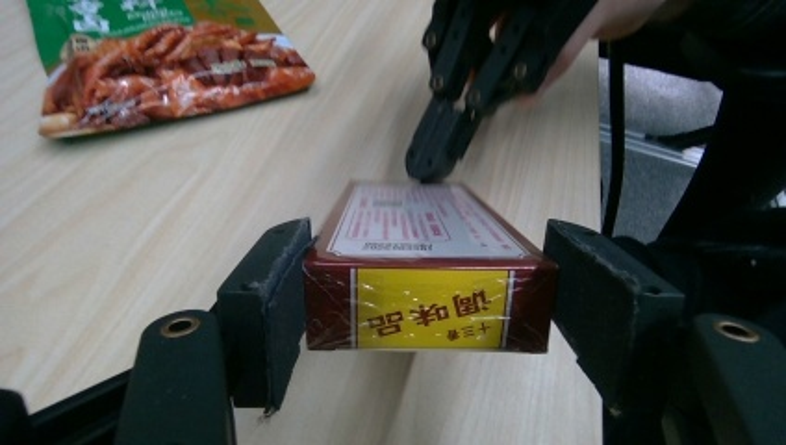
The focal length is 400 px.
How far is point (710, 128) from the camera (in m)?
1.158
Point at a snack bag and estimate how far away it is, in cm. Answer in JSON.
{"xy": [167, 63], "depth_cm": 26.3}
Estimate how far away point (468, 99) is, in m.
0.187
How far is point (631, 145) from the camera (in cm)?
120.9
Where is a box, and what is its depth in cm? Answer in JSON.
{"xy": [427, 258], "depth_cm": 8.4}
